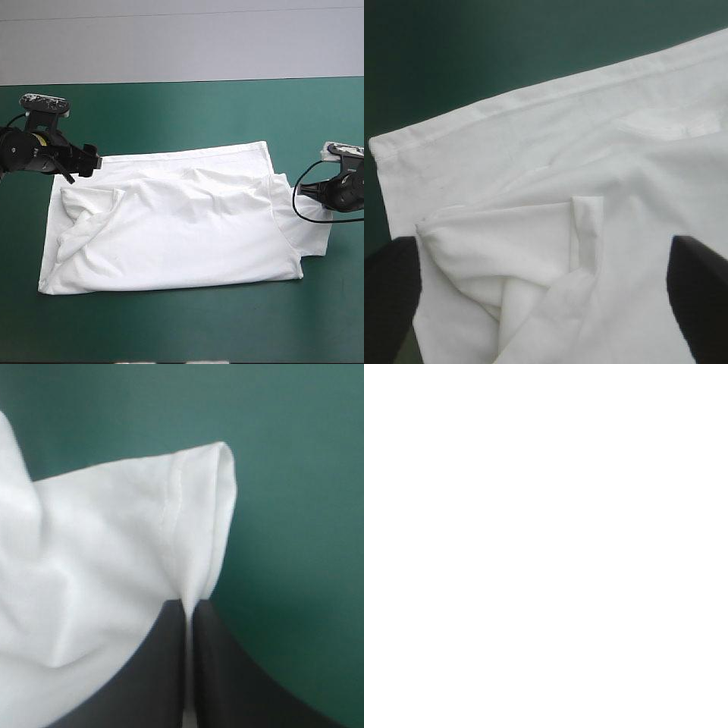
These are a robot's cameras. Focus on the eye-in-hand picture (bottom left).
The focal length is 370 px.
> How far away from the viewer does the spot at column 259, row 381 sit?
Around 15.5 centimetres.
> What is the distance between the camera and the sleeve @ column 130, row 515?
Around 15.4 centimetres.
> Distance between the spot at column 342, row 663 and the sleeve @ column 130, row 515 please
Around 10.8 centimetres.
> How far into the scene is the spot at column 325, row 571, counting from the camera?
Around 15.9 centimetres.
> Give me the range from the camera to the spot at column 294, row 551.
Around 16.0 centimetres.
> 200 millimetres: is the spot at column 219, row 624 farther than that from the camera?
No.
